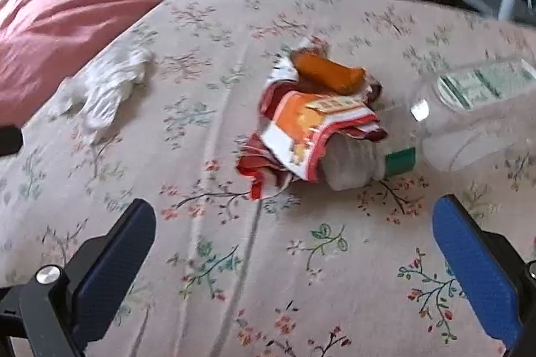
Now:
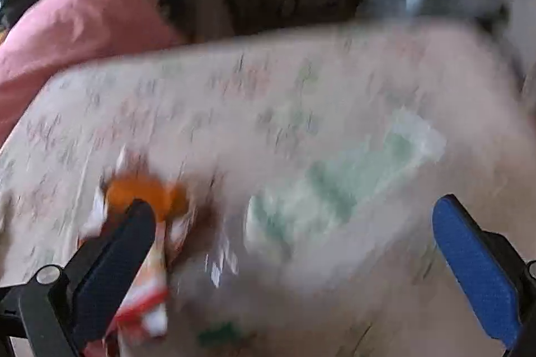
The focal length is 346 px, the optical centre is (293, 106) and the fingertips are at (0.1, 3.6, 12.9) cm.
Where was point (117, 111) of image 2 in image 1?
[276, 16]
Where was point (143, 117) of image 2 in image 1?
[303, 26]
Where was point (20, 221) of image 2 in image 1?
[164, 78]
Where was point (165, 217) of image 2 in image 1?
[347, 89]
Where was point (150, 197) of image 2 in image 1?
[333, 73]
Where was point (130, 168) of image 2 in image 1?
[316, 49]
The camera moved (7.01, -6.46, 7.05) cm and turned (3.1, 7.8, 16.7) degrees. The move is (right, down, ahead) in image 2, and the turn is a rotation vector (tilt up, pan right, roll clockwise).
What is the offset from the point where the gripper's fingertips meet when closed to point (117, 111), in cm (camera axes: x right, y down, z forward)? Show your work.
Match in image 1: (276, 16)
Lens distortion: too large to triangulate
Depth by eye ≈ 28.3 cm
Right of the camera ≈ -15.9 cm
Down from the camera ≈ 0.5 cm
From the fingertips = (right, down, depth) − fingertips = (-15.9, 0.5, 28.3) − (0.1, 3.6, 12.9) = (-16.0, -3.1, 15.4) cm
Would the fingertips close on that exact spot? no
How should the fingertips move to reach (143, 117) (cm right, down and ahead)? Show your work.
Match in image 1: (303, 26)
Lens distortion: too large to triangulate
Depth by eye ≈ 27.1 cm
Right of the camera ≈ -12.6 cm
Down from the camera ≈ 1.0 cm
From the fingertips = (right, down, depth) − fingertips = (-12.6, 1.0, 27.1) − (0.1, 3.6, 12.9) = (-12.7, -2.6, 14.2) cm
Would the fingertips close on that exact spot? no
